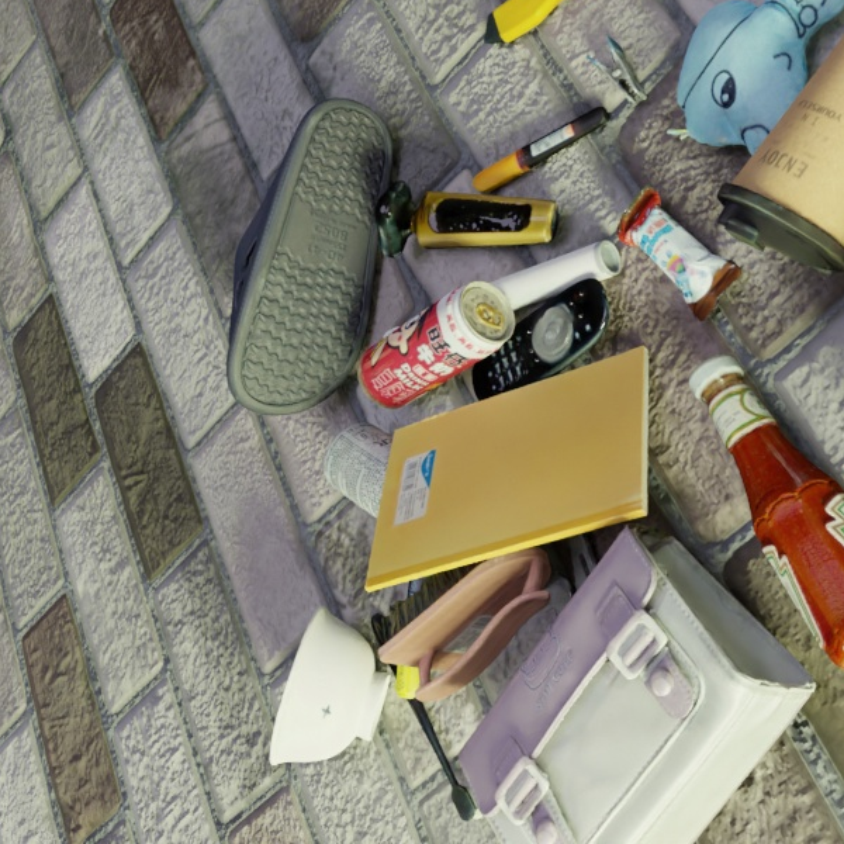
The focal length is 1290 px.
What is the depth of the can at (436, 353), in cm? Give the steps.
Edge pixels: (363, 388), (509, 300)
Actual span across the line of sight ≈ 12.7 cm
Span in the image = √((509 - 363)² + (388 - 300)²) = 170 px
Depth = focal length · actual span / span in the image = 1290 · 12.7 / 170 = 96.4 cm
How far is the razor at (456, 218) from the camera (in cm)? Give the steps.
Edge pixels: (377, 220), (557, 205)
Actual span across the line of sight ≈ 13.7 cm
Span in the image = √((557 - 377)² + (220 - 205)²) = 181 px
Depth = focal length · actual span / span in the image = 1290 · 13.7 / 181 = 97.6 cm
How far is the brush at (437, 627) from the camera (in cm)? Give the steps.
Edge pixels: (398, 685), (549, 558)
Actual span across the line of sight ≈ 13.6 cm
Span in the image = √((549 - 398)² + (685 - 558)²) = 197 px
Depth = focal length · actual span / span in the image = 1290 · 13.6 / 197 = 89.1 cm
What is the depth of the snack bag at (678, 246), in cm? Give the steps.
Edge pixels: (627, 210), (721, 295)
Actual span across the line of sight ≈ 8.5 cm
Span in the image = √((721 - 627)² + (295 - 210)²) = 127 px
Depth = focal length · actual span / span in the image = 1290 · 8.5 / 127 = 86.3 cm
